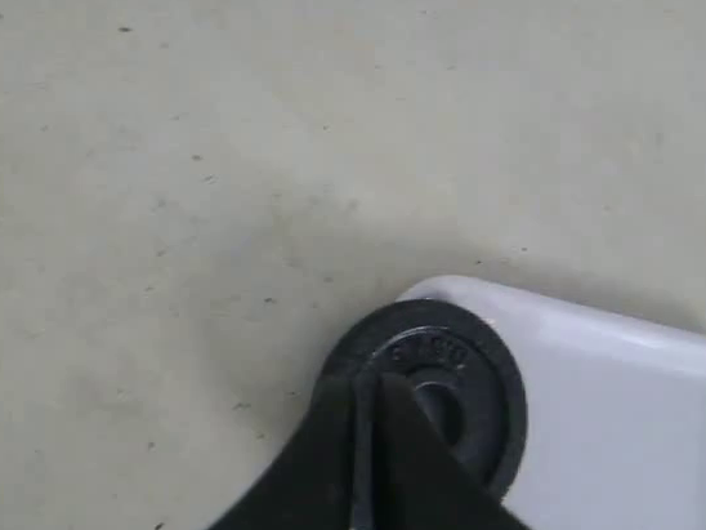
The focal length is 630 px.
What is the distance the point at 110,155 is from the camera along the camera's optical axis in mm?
258

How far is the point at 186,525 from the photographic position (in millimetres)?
242

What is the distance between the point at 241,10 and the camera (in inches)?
11.00

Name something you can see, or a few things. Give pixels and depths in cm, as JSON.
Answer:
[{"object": "tray", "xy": [633, 446], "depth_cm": 28.8}, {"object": "plate", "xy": [478, 369], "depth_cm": 25.5}]

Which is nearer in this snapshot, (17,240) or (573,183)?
(17,240)

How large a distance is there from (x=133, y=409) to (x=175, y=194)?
8.5cm

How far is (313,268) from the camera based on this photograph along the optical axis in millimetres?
269

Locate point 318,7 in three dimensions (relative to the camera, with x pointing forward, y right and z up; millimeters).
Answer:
(288, -15, 117)

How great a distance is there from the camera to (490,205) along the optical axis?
0.291 metres

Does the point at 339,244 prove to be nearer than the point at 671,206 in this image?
Yes

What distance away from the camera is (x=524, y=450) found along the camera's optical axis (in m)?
0.276

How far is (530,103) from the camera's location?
30.4cm

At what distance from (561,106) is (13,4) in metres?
0.244

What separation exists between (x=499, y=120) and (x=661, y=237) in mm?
99

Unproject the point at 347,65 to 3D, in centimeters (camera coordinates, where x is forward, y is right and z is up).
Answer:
(28.6, -0.3, 9.1)

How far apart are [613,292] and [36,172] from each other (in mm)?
255

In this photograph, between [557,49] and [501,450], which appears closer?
[501,450]

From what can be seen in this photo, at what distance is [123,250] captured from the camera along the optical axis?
0.830ft
